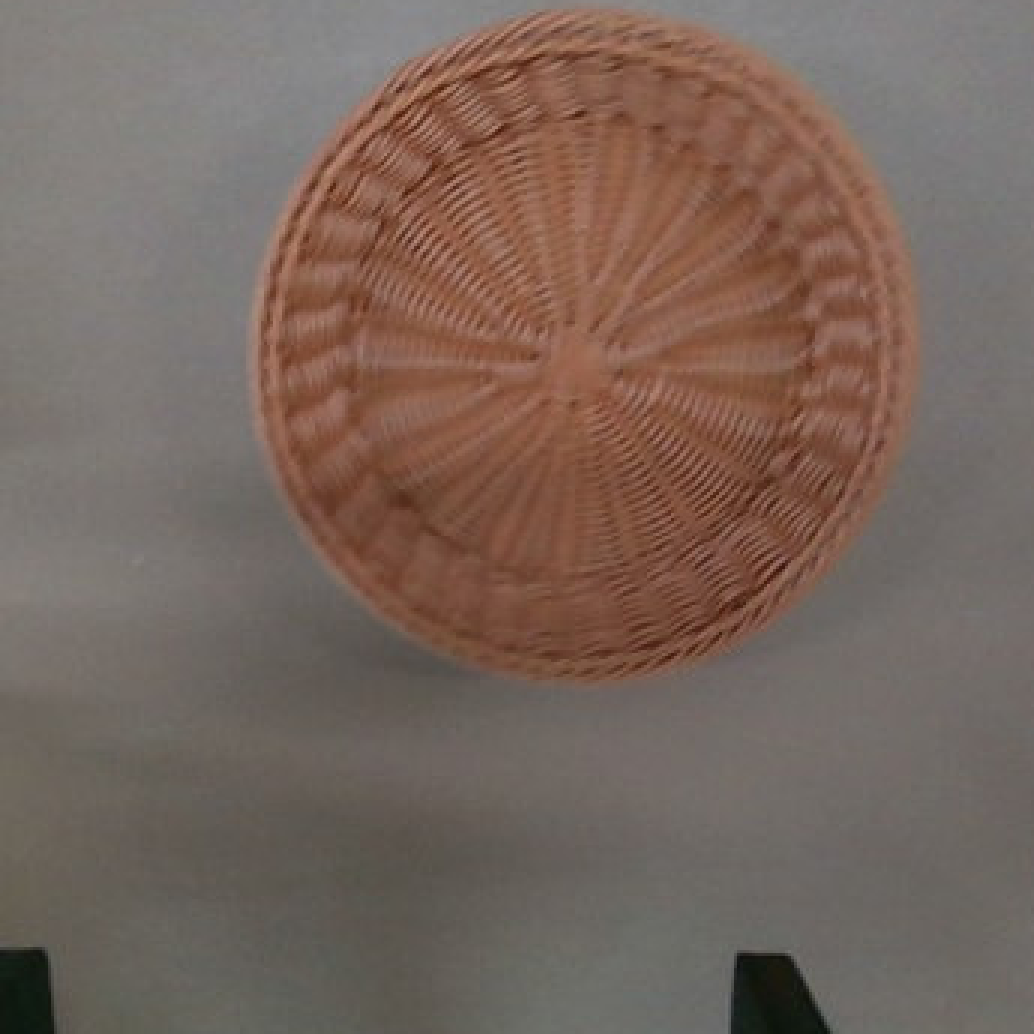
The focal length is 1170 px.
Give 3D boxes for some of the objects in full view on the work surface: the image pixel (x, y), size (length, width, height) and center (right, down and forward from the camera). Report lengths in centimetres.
- round wicker basket: [585, 343]; [28.4, 27.9, 6.0]; [2.8, -7.0, 54.6] cm

